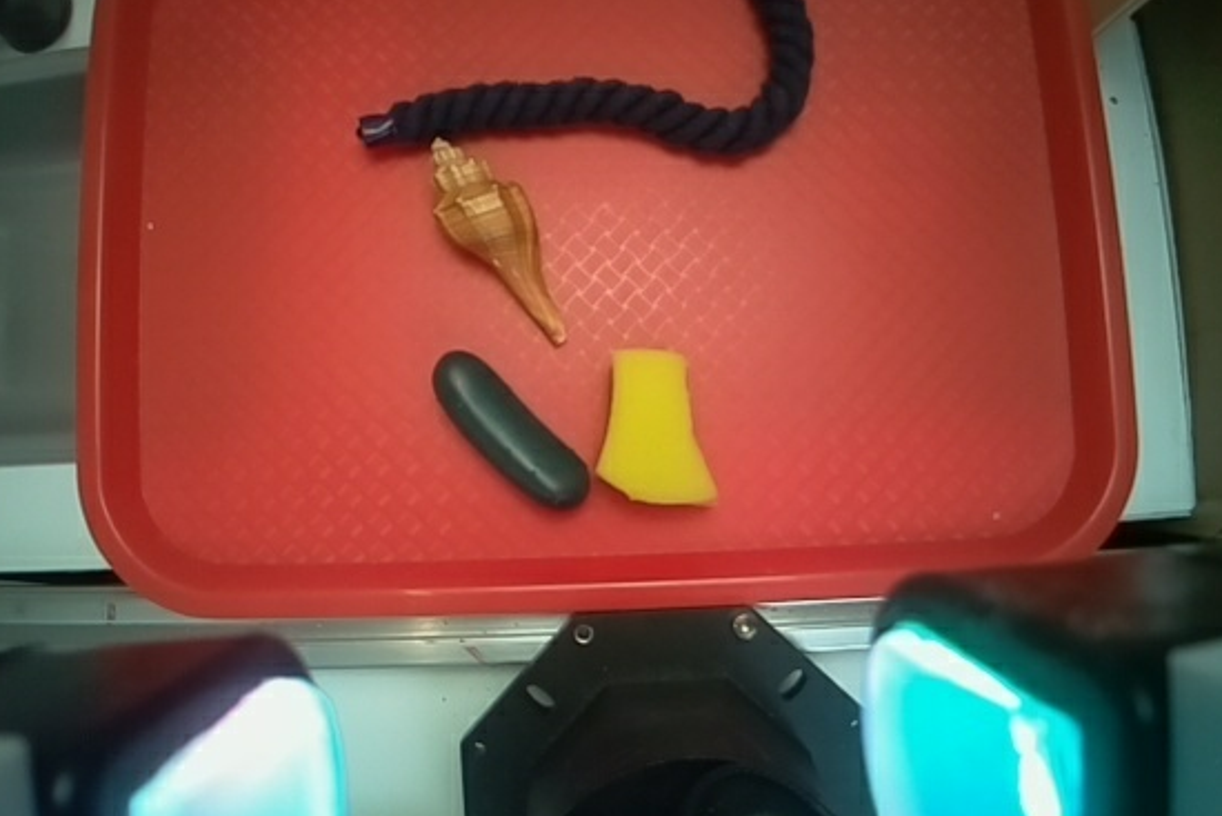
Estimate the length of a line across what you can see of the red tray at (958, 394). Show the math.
Physical size ≈ 40.8 cm
Opposite edges: (81, 249), (1118, 249)
Size in the image = 1118 - 81 = 1037 px
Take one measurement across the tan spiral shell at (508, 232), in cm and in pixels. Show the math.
Physical size ≈ 2.8 cm
Opposite edges: (481, 259), (533, 208)
Size in the image = sqrt((533 - 481)^2 + (259 - 208)^2) = 73 px
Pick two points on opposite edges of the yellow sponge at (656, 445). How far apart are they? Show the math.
Physical size ≈ 5.7 cm
Opposite edges: (656, 350), (656, 503)
Size in the image = 503 - 350 = 153 px
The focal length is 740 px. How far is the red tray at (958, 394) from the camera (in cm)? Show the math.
Distance = focal length * physical size / size in the image = 740 * 40.8 / 1037 = 29.1 cm
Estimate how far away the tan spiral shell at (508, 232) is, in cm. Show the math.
Distance = focal length * physical size / size in the image = 740 * 2.8 / 73 = 28.4 cm
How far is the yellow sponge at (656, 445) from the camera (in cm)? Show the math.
Distance = focal length * physical size / size in the image = 740 * 5.7 / 153 = 27.6 cm
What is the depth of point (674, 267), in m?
0.29
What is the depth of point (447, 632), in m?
0.28
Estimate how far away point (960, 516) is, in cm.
28.5
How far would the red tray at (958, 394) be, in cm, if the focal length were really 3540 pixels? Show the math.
Distance = focal length * physical size / size in the image = 3540 * 40.8 / 1037 = 139.3 cm
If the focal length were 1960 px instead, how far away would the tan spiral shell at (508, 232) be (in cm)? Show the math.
Distance = focal length * physical size / size in the image = 1960 * 2.8 / 73 = 75.2 cm
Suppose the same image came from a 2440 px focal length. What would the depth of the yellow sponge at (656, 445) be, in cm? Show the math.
Distance = focal length * physical size / size in the image = 2440 * 5.7 / 153 = 90.9 cm
